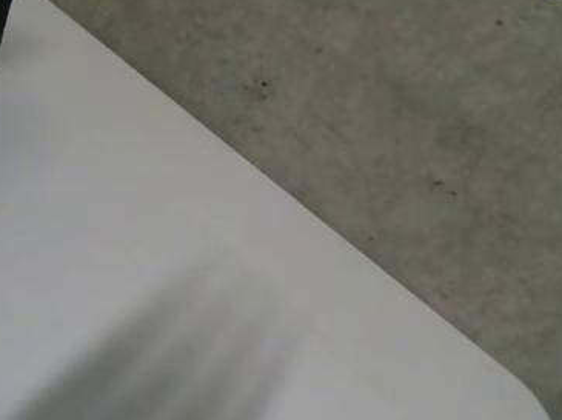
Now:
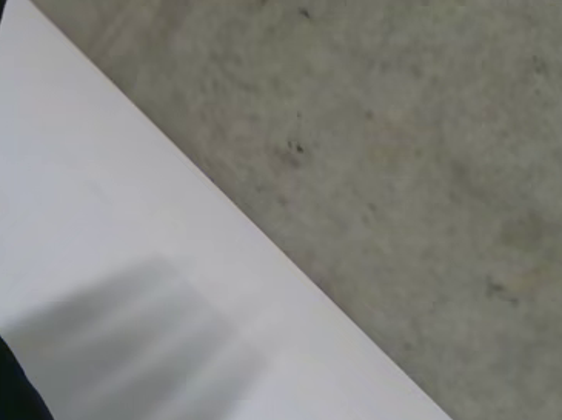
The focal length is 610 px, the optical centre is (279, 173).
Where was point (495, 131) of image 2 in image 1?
[424, 52]
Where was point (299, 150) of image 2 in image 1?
[264, 84]
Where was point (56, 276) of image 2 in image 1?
[71, 211]
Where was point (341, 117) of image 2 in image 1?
[295, 53]
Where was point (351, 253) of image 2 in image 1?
[317, 166]
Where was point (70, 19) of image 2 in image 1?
out of view
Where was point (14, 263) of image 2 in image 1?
[38, 205]
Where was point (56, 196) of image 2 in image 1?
[64, 149]
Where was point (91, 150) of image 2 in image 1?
[89, 107]
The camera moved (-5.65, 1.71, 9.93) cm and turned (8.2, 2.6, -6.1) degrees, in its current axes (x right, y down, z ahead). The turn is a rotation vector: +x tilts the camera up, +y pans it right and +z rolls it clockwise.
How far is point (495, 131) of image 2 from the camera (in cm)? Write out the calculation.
Same point in image 1: (424, 52)
Lens distortion: small
Corrected for the turn = (424, 52) rotated by (-8.2, -2.6, 6.1) degrees = (400, 156)
Disparity in x = 400 - 495 = -95 px
Pixels from centre = 400 - 279 = 121 px
Depth = (focal length * move right - pixels from centre * move ahead) / disparity = (610 * (-5.65) - 121 * 9.93) / (-95) = (-3446.5 - 1201.53) / (-95) = -4648.03 / (-95) = 48.9 cm
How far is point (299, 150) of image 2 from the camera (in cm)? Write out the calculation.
Same point in image 1: (264, 84)
Lens distortion: small
Corrected for the turn = (264, 84) rotated by (-8.2, -2.6, 6.1) degrees = (241, 169)
Disparity in x = 241 - 299 = -58 px
Pixels from centre = 241 - 279 = -38 px
Depth = (focal length * move right - pixels from centre * move ahead) / disparity = (610 * (-5.65) - (-38) * 9.93) / (-58) = (-3446.5 - (-377.34)) / (-58) = -3069.16 / (-58) = 52.9 cm
